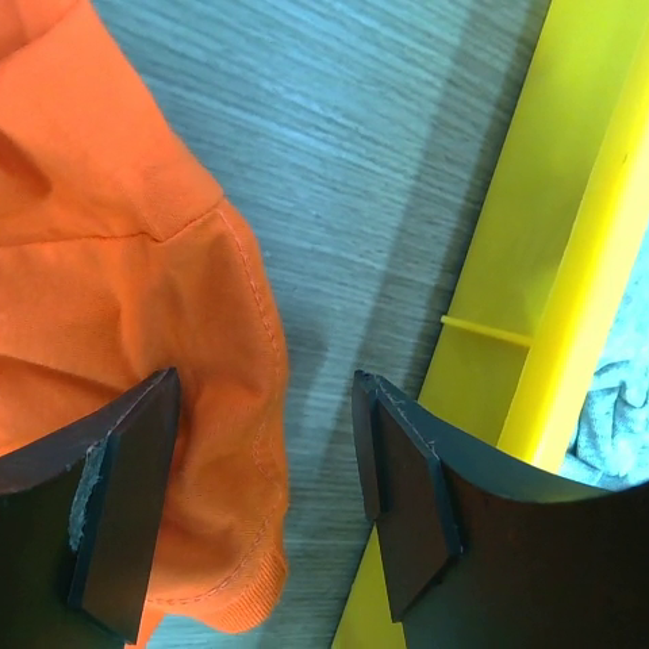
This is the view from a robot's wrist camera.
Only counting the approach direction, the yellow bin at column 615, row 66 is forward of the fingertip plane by 6.5 cm.
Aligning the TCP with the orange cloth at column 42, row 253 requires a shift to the left.
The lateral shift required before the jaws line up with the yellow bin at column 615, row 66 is 9.6 cm right.
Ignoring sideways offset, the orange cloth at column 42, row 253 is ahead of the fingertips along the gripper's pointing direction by 1.4 cm.
